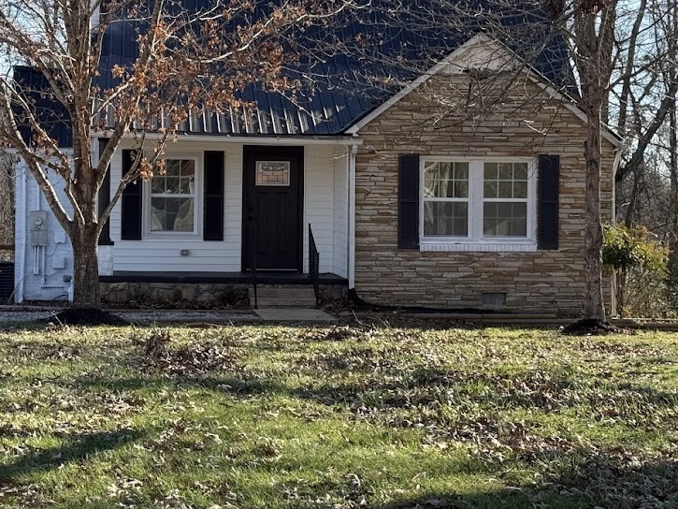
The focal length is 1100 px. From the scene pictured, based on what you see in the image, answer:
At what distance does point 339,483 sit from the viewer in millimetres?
6527

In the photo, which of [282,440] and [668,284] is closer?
[282,440]

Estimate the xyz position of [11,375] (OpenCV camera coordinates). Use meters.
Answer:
(-2.99, 1.10, 9.99)

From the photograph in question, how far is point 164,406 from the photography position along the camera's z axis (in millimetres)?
8716

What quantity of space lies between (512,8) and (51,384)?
7432 mm

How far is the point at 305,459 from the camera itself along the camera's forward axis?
7031 mm

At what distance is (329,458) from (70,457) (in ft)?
5.44

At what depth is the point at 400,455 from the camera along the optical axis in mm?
7219

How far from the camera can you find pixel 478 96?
1088 cm

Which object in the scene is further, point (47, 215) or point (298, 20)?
point (47, 215)

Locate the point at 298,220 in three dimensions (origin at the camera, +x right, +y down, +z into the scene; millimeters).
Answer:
(-689, -586, 18718)

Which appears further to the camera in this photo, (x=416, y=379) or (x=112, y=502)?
(x=416, y=379)

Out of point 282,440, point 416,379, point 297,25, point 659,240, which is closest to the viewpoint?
point 282,440

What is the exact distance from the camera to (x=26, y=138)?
54.8ft

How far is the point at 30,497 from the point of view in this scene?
6137 millimetres

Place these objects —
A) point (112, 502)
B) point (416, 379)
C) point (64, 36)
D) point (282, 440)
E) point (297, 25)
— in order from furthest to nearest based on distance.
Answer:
point (297, 25)
point (64, 36)
point (416, 379)
point (282, 440)
point (112, 502)

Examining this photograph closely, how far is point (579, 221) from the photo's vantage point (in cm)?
1828

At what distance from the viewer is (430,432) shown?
26.2 feet

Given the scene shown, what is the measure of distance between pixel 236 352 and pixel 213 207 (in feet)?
22.5

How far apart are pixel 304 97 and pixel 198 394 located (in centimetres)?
1024

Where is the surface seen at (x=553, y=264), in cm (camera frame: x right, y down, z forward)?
(355, 16, 1820)

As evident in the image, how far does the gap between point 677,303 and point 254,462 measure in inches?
546

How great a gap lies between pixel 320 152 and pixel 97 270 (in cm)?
507
